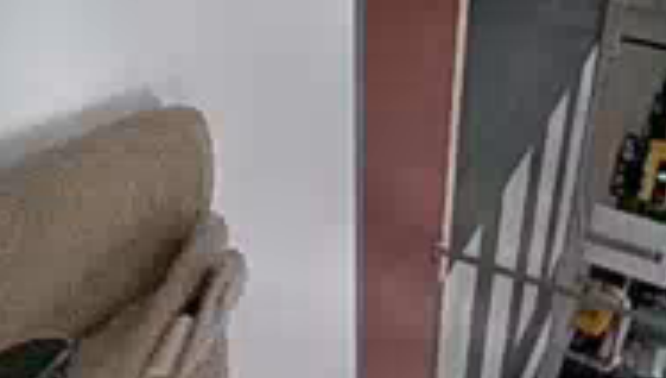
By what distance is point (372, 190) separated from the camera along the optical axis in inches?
112.86

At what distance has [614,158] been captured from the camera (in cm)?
815.9

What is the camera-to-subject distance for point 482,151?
3.880m

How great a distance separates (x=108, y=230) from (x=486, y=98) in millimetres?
3538

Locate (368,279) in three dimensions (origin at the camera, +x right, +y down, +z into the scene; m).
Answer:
(0.148, 0.355, 3.089)

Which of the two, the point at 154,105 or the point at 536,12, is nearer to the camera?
the point at 154,105

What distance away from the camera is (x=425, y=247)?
363.9cm

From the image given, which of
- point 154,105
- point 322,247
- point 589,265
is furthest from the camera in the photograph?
point 589,265

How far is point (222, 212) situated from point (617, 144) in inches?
323.80

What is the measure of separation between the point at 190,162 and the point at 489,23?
10.822ft

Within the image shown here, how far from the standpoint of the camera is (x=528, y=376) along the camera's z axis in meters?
7.241

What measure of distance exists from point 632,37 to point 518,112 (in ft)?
10.384

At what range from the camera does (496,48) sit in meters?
3.684

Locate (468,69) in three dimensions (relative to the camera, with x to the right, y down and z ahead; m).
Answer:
(0.608, -0.534, 3.386)

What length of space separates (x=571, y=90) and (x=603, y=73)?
3.279ft

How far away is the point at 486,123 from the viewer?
12.611 feet

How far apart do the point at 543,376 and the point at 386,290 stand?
5.288 meters

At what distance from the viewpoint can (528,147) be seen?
4797 mm

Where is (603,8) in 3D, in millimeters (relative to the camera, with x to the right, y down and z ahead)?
(2108, -1398, 5785)

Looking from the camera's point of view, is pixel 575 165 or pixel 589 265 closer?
pixel 575 165

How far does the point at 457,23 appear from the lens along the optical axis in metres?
3.162

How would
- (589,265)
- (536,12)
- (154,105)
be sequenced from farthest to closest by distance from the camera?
1. (589,265)
2. (536,12)
3. (154,105)

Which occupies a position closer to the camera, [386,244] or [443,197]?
[386,244]
